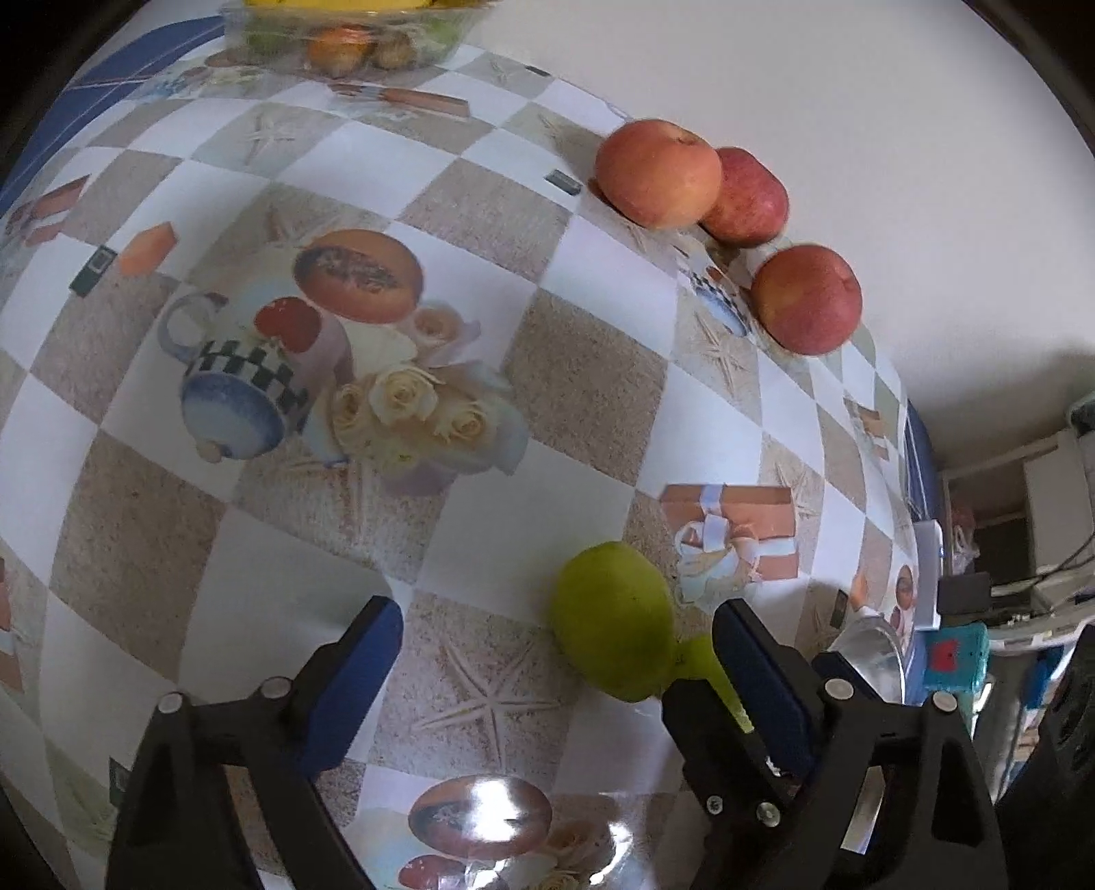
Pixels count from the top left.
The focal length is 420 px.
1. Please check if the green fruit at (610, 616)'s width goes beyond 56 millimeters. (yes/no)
no
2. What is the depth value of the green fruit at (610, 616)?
~11.6 centimeters
